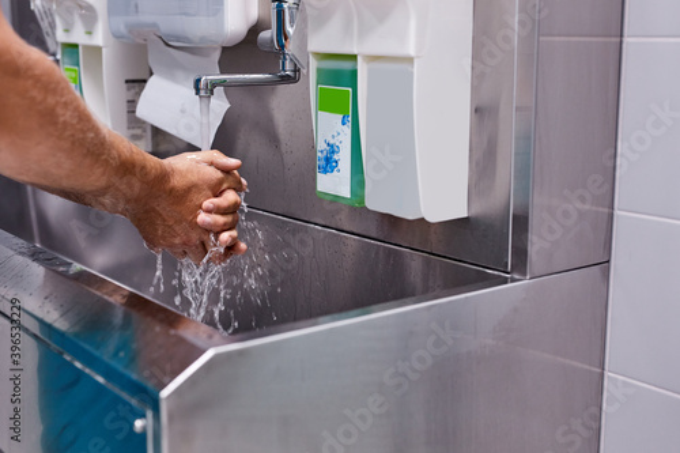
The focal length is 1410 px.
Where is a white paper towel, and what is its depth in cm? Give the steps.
Location: (178, 90)
Endpoints: (159, 38), (191, 143)
Size in the image = √((191 - 159)² + (143 - 38)²) = 110 px
Real size ≈ 12.5 cm
Depth = focal length · real size / size in the image = 1410 · 12.5 / 110 = 160.2 cm
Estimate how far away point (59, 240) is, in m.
1.84
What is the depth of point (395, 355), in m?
1.17
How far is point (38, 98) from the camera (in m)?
1.09
